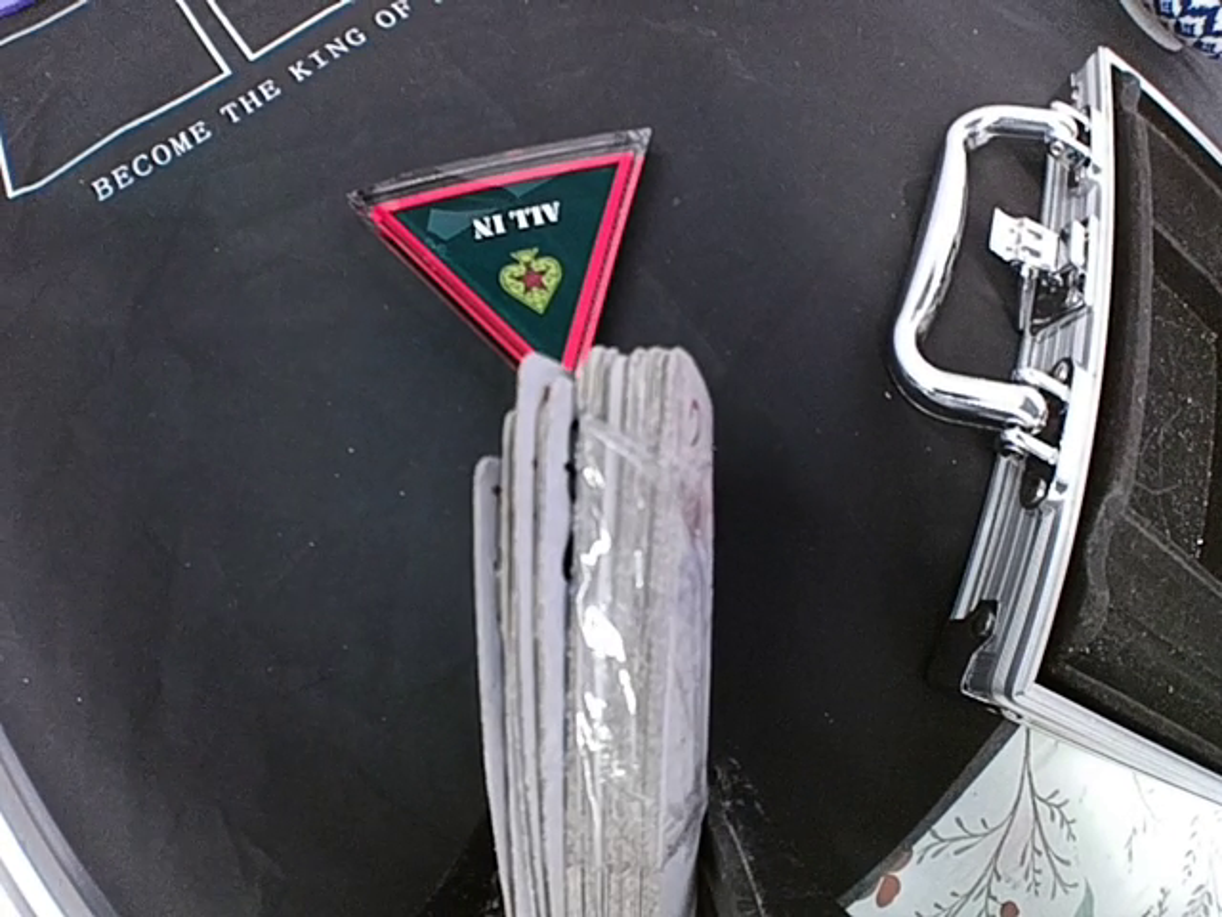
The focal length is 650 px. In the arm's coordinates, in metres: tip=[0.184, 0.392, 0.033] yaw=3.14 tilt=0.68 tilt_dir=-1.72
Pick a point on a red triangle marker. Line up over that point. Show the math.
Red triangle marker: pixel (516, 234)
Where the gripper would land: (623, 788)
Gap right in the image ≈ -0.017 m
Gap up in the image ≈ 0.106 m
Image right, in the arm's axes = (cos(yaw), sin(yaw)) = (cos(3.14), sin(3.14)) = (-1.000, 0.002)
Image up, in the arm's axes = (-sin(yaw), cos(yaw)) = (-0.002, -1.000)
Move = gap right · image right + gap up · image up = -0.017 · (-1.000, 0.002) + 0.106 · (-0.002, -1.000) = (0.017, -0.106) m
Target = tip + move = (0.184, 0.392) + (0.017, -0.106) = (0.201, 0.286) m
Distance to move = √(0.017² + (-0.106)²) = 0.107 m
Lined up before the move (within 0.02 m)? 0.107 ≥ 0.02, so no
